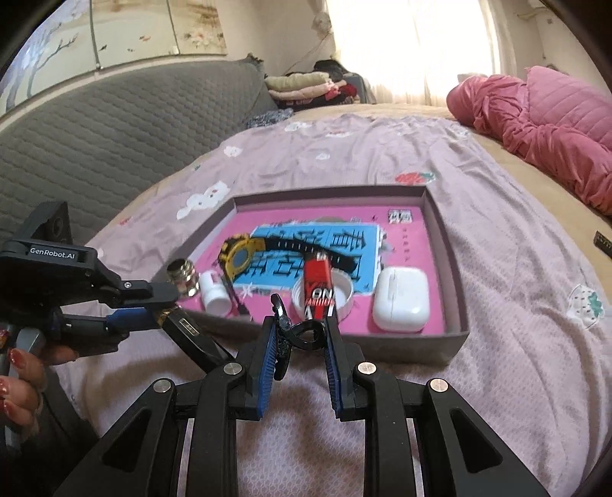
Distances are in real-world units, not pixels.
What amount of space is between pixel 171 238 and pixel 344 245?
29.7cm

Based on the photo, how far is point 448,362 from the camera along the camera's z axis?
0.449 feet

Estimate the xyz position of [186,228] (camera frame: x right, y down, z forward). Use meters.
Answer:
(-0.203, -0.060, 0.381)

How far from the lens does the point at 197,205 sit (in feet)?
1.482

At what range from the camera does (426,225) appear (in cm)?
25.1

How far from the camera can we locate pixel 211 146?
1.018m

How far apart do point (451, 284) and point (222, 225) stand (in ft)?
1.031

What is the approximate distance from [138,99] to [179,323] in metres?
1.010

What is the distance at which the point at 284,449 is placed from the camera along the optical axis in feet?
0.395

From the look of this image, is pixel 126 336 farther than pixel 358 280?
No

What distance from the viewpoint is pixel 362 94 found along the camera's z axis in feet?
6.512

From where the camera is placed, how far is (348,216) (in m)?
0.301

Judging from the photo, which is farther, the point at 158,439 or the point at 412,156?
the point at 412,156

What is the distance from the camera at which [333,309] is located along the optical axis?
15.9cm

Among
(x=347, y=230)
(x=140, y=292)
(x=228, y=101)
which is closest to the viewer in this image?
(x=140, y=292)

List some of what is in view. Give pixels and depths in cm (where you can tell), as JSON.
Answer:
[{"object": "pink quilt", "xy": [543, 122]}, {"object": "lilac patterned bedspread", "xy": [516, 344]}, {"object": "grey padded headboard", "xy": [115, 126]}, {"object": "red lighter", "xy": [318, 287], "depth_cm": 17.7}, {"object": "white earbud case", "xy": [402, 298], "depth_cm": 15.9}, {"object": "shallow tray", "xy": [412, 247], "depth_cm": 22.8}]

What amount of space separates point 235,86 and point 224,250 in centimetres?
147.7

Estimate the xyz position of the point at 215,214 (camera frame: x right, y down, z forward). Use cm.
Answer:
(-13.2, -7.3, 33.7)
